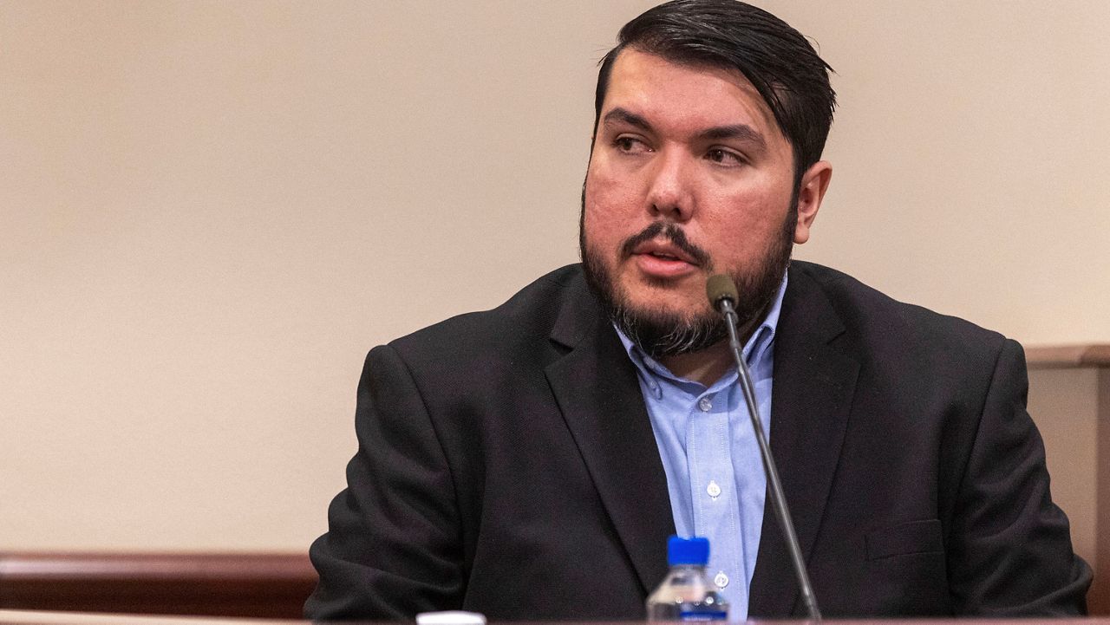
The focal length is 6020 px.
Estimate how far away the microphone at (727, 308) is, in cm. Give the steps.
Edge pixels: (714, 274), (821, 620)
Actual span across the line of sight ≈ 26.7 cm
Span in the image = sqrt((821 - 714)^2 + (620 - 274)^2) = 362 px
Distance from the camera = focal length * actual span / span in the image = 6020 * 26.7 / 362 = 444.0 cm
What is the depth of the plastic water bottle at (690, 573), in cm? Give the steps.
Edge pixels: (687, 537), (686, 621)
Actual span across the line of sight ≈ 6.4 cm
Span in the image = sqrt((687 - 686)^2 + (621 - 537)^2) = 84 px
Distance from the camera = focal length * actual span / span in the image = 6020 * 6.4 / 84 = 458.7 cm
